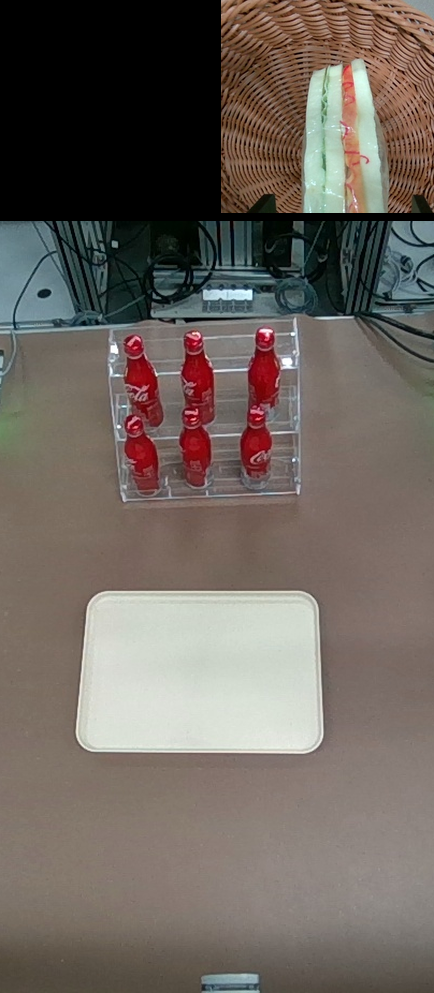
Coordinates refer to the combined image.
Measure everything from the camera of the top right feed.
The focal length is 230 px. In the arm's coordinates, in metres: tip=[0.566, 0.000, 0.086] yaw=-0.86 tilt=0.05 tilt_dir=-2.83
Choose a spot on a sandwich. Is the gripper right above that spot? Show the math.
Sandwich: pixel (343, 169)
Spot straight below the gripper: (345, 198)
Gap right in the picture: about 0.000 m
Gap up in the picture: about 0.028 m
Picture right, in the arm's axes = (cos(yaw), sin(yaw)) = (cos(-0.86), sin(-0.86)) = (0.652, -0.758)
Picture up, in the arm's axes = (-sin(yaw), cos(yaw)) = (0.758, 0.652)
Move = gap right * picture right + gap up * picture up = 0.000 * (0.652, -0.758) + 0.028 * (0.758, 0.652) = (0.021, 0.018) m
New position = tip + move = (0.566, 0.000) + (0.021, 0.018) = (0.587, 0.018) m
Distance to move = sqrt(0.021^2 + 0.018^2) = 0.028 m
Lined up (within 0.02 m)? 0.028 >= 0.02, so no
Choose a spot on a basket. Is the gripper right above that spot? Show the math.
Basket: pixel (242, 127)
Spot straight below the gripper: (345, 198)
Gap right in the picture: about -0.108 m
Gap up in the picture: about 0.035 m
Picture right, in the arm's axes = (cos(yaw), sin(yaw)) = (cos(-0.86), sin(-0.86)) = (0.652, -0.758)
Picture up, in the arm's axes = (-sin(yaw), cos(yaw)) = (0.758, 0.652)
Move = gap right * picture right + gap up * picture up = -0.108 * (0.652, -0.758) + 0.035 * (0.758, 0.652) = (-0.044, 0.105) m
New position = tip + move = (0.566, 0.000) + (-0.044, 0.105) = (0.522, 0.105) m
Distance to move = sqrt((-0.044)^2 + 0.105^2) = 0.114 m
Lined up (within 0.02 m)? 0.114 >= 0.02, so no
